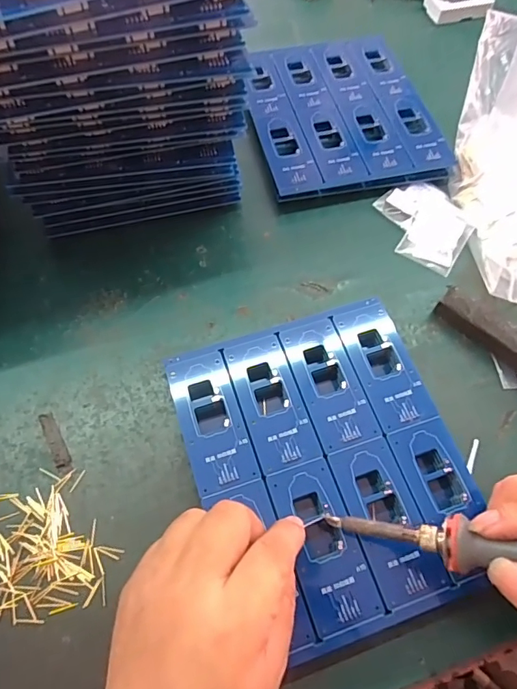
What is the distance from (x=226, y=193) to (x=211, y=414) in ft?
0.630

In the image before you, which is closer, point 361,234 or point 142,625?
point 142,625

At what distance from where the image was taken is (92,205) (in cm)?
36.5

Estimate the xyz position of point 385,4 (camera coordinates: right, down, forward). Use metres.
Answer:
(0.149, -0.397, 0.544)

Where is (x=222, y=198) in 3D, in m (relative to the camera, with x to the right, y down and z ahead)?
(-0.030, -0.123, 0.392)

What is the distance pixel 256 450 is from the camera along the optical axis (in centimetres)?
29.4

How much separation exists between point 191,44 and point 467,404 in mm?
292

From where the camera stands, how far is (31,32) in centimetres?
23.1

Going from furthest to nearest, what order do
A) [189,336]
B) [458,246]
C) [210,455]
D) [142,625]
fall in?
[458,246], [189,336], [210,455], [142,625]

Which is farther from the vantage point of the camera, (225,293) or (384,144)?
(384,144)

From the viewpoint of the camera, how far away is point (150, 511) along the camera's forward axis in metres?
0.293

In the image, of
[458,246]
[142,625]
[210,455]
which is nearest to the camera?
[142,625]

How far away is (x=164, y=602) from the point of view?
20.8 centimetres

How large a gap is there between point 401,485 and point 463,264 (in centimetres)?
19.6

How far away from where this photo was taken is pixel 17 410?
31.8 cm

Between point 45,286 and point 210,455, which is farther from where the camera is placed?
point 45,286

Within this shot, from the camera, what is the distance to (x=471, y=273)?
0.378 metres

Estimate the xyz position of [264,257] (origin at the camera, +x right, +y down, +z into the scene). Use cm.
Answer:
(0.4, -7.1, 37.8)

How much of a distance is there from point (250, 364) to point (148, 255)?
0.440 feet

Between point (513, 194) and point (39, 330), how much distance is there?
393 millimetres

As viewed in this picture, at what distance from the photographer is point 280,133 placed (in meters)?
0.419

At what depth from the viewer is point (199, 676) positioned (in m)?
0.190

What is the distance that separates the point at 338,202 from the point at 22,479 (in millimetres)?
325
